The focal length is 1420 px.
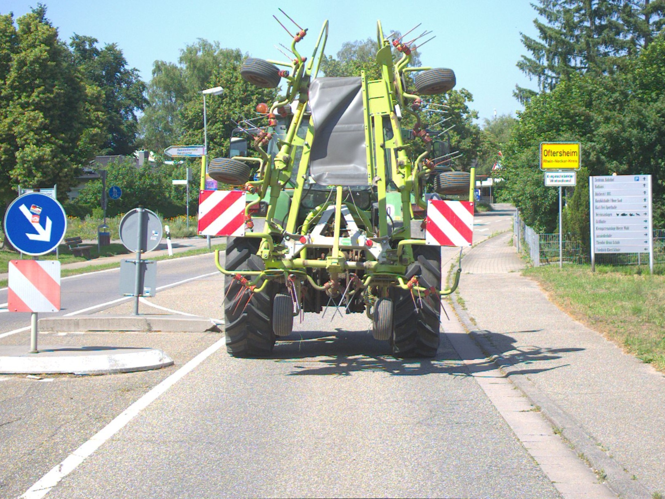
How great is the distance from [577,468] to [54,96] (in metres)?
50.3

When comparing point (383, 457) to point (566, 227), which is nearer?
point (383, 457)

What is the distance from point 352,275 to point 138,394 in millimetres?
2298

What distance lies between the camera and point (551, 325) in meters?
19.5

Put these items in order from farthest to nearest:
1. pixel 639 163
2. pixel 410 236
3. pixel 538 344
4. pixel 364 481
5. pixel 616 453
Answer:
1. pixel 639 163
2. pixel 538 344
3. pixel 410 236
4. pixel 616 453
5. pixel 364 481

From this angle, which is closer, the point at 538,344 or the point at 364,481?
the point at 364,481

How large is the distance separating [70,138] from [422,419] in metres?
48.7

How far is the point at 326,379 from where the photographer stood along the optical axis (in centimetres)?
1366

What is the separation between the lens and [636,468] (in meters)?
8.63

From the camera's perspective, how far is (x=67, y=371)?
13.5m

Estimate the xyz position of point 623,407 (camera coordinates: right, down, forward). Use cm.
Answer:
(231, 125, 1128)

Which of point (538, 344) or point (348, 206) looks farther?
point (538, 344)

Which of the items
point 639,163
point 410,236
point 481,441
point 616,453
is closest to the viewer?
point 616,453

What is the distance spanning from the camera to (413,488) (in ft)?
26.8

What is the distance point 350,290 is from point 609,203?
1931 cm

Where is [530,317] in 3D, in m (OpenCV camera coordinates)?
(2.99, 1.01, 21.41)

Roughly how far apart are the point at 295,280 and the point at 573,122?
95.2 feet

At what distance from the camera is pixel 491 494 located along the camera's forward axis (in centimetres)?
807

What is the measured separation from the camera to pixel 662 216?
1282 inches

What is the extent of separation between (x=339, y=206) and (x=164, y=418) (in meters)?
3.89

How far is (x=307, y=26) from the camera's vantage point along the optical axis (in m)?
13.4

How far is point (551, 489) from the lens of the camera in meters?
8.22

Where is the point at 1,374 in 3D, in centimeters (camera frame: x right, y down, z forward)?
(-311, 117, 1343)
